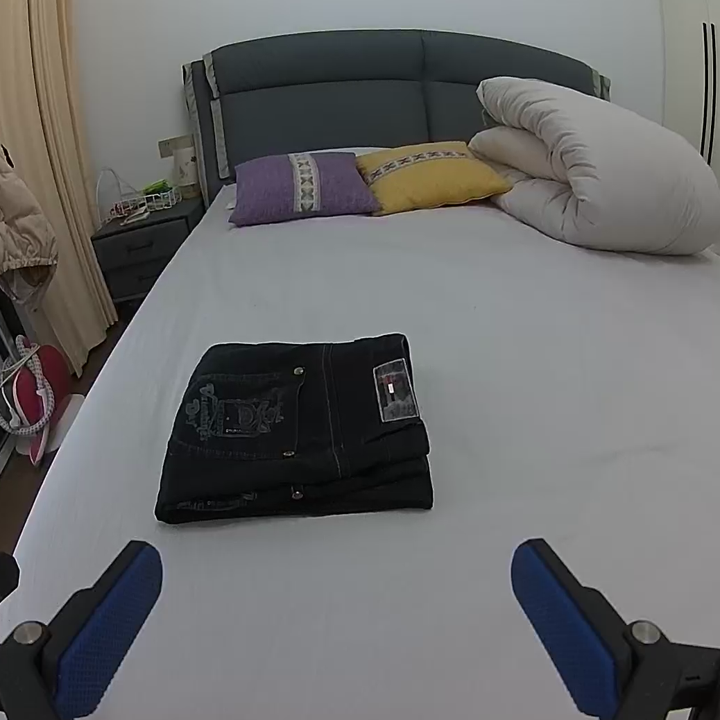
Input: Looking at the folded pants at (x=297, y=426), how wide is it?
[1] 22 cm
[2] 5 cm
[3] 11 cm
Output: [1] 22 cm
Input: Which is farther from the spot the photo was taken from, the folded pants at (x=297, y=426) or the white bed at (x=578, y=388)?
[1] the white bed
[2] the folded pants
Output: [1] the white bed
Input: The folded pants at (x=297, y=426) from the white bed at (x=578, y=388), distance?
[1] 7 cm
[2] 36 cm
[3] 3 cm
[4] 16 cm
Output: [2] 36 cm
